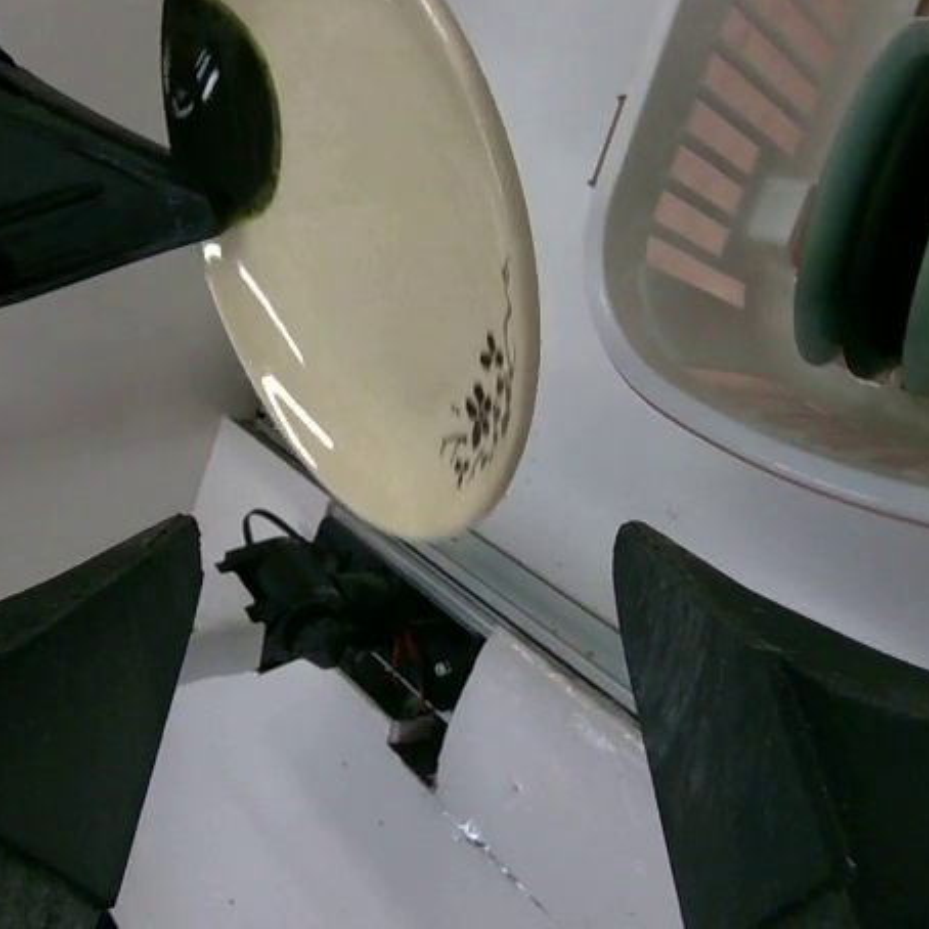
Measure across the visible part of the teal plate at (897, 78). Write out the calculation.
Actual size ≈ 13.5 cm
Edges: (800, 349), (916, 21)
Apparent size = √((916 − 800)² + (349 − 21)²) = 348 px
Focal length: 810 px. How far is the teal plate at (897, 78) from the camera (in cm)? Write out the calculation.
Distance from the camera = focal length × actual size ÷ apparent size = 810 × 13.5 ÷ 348 = 31.4 cm
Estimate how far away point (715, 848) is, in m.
0.09
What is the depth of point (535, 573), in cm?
57.9
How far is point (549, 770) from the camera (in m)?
0.55
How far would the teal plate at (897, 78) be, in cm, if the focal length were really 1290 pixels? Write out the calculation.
Distance from the camera = focal length × actual size ÷ apparent size = 1290 × 13.5 ÷ 348 = 50.0 cm
